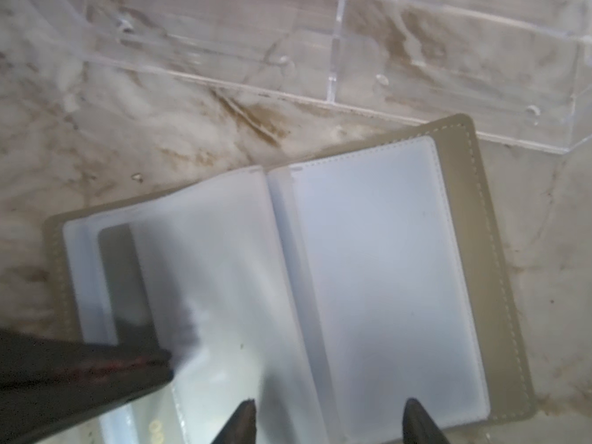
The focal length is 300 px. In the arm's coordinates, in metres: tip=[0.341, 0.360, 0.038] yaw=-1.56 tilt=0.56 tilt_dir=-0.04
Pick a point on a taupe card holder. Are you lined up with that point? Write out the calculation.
Taupe card holder: at (490, 269)
Going straight down, the gripper lands at: (331, 401)
Offset right in the image ≈ 0.062 m
Offset up in the image ≈ 0.045 m
Image right, in the arm's axes = (cos(yaw), sin(yaw)) = (cos(-1.56), sin(-1.56)) = (0.011, -1.000)
Image up, in the arm's axes = (-sin(yaw), cos(yaw)) = (1.000, 0.011)
Move = offset right × image right + offset up × image up = 0.062 × (0.011, -1.000) + 0.045 × (1.000, 0.011) = (0.046, -0.062) m
Goal = tip + move = (0.341, 0.360) + (0.046, -0.062) = (0.387, 0.298) m
Distance to move = √(0.046² + (-0.062)²) = 0.077 m
Lined up (within 0.02 m)? 0.077 ≥ 0.02, so no
